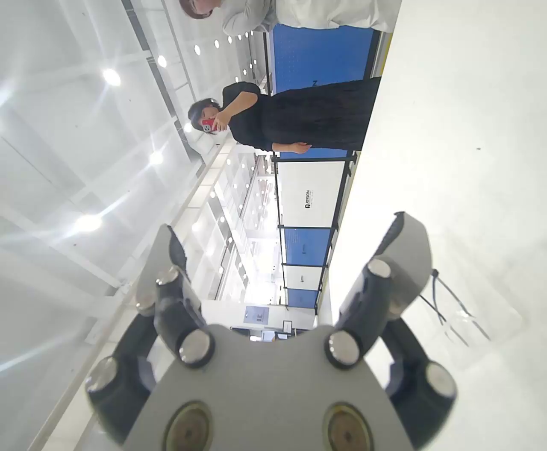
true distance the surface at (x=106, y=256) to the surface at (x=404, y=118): 4.27 meters
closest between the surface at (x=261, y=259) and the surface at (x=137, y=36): The surface at (x=137, y=36)
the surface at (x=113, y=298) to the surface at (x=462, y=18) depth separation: 3.14 meters
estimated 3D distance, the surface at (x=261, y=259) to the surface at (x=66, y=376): 4.41 meters
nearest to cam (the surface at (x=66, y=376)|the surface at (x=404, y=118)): The surface at (x=404, y=118)
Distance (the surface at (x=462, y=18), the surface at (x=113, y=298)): 4.67 meters
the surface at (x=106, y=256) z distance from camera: 3.17 meters
